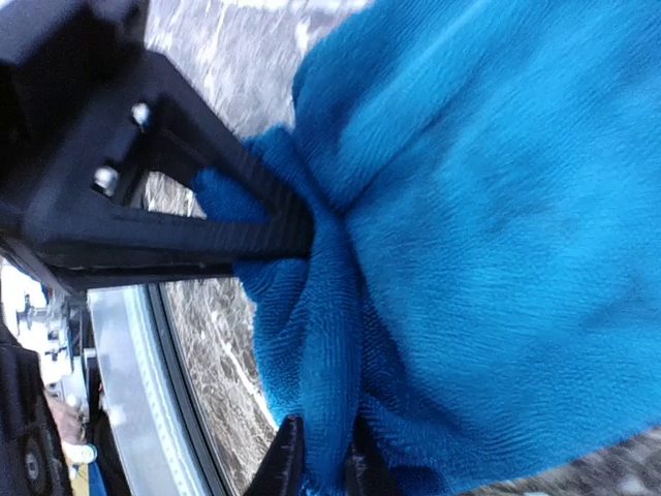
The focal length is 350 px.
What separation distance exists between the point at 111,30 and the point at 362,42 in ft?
0.218

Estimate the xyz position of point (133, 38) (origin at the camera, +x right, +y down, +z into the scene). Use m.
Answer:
(-0.051, -0.057, 0.076)

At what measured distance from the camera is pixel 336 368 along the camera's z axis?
8.3cm

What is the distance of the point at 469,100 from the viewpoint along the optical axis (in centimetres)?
7.4

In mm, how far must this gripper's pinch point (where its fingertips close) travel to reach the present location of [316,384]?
22

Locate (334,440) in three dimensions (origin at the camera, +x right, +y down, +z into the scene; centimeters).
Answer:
(0.3, 4.5, 7.5)

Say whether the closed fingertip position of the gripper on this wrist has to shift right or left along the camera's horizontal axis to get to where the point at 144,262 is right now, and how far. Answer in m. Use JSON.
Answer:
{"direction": "left", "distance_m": 0.046}

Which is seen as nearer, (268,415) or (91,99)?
(91,99)

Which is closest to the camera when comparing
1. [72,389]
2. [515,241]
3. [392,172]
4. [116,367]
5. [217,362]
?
[515,241]

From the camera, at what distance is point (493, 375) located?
6.9 cm

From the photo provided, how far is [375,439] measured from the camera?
3.10 inches

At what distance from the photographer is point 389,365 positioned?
0.280 feet

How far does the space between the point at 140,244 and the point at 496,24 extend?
0.097m

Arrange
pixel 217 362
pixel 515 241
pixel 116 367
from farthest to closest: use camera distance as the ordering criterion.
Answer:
pixel 116 367 > pixel 217 362 > pixel 515 241

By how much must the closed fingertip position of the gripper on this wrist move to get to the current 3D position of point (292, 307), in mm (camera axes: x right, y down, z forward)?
(-8, -36, 2)

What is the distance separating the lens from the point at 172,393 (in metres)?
0.245

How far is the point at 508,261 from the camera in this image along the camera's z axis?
6.8cm

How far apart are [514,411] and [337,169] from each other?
0.254ft

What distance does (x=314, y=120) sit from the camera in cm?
10.2

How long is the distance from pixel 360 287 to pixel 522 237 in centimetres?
4.4

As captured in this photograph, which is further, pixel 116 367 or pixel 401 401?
pixel 116 367

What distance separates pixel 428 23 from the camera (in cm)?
7.7

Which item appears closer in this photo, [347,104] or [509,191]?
[509,191]

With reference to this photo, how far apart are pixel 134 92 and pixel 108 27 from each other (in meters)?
0.020

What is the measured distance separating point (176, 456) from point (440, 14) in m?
0.328

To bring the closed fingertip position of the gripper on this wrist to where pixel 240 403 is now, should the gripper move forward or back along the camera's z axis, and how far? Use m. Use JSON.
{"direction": "forward", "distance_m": 0.073}

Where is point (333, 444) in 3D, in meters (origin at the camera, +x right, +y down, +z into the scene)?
(0.003, 0.046, 0.074)
